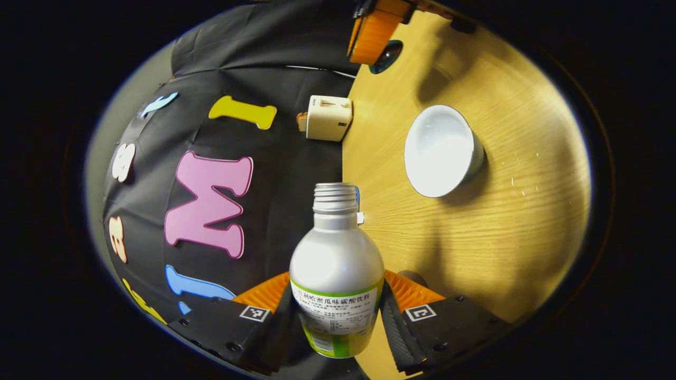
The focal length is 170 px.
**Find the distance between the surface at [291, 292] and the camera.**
9.5 centimeters

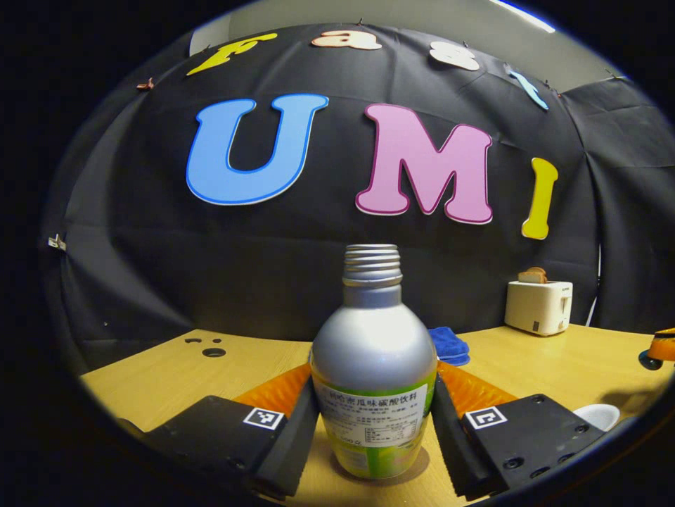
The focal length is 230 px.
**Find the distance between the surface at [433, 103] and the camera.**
42.1 centimeters

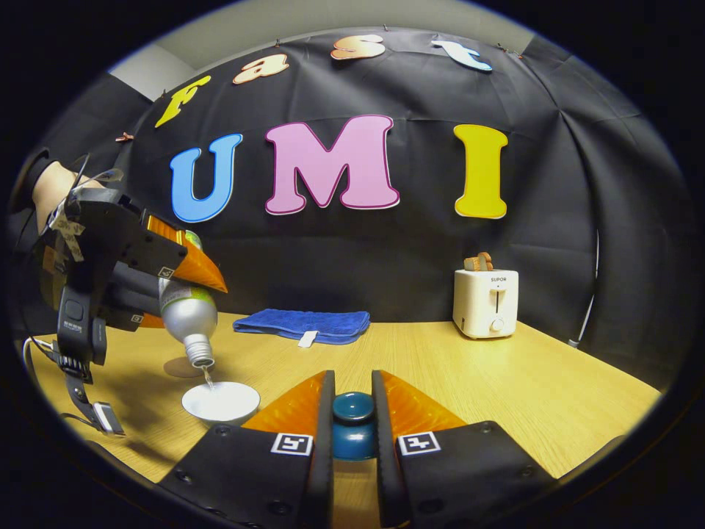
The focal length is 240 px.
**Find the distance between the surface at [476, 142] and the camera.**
50.1 centimeters

